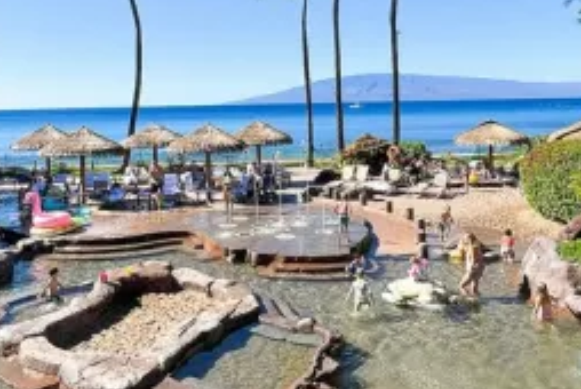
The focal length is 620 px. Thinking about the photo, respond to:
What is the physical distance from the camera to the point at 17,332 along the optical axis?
37.0 ft

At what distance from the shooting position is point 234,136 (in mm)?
25776

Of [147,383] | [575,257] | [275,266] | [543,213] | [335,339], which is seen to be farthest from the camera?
[543,213]

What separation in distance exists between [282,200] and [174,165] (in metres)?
7.70

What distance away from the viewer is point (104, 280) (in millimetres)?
14095

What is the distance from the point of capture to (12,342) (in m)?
11.1

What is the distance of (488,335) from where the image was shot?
40.9 ft

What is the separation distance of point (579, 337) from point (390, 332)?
11.4 feet

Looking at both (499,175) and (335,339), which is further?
(499,175)

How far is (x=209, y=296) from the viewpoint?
14.6 metres

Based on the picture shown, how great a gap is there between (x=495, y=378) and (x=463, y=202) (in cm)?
1369

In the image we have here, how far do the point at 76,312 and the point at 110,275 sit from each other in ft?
7.07

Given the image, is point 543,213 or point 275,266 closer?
point 275,266

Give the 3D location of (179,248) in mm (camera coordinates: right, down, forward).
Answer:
(-3491, 1561, 19175)

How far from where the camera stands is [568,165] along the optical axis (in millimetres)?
19236

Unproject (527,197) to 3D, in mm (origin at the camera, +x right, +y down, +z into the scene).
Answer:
(7694, -32, 21106)

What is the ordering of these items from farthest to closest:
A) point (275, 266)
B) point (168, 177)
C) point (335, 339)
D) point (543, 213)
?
point (168, 177), point (543, 213), point (275, 266), point (335, 339)

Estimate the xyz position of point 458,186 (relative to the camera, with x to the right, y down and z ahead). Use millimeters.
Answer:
(6957, -502, 26699)

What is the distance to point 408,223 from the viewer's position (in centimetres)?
2129

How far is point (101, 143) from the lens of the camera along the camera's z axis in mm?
24733

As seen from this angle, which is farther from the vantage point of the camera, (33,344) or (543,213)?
(543,213)

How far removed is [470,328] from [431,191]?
13.4 meters

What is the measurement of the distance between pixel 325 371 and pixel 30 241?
11759 mm
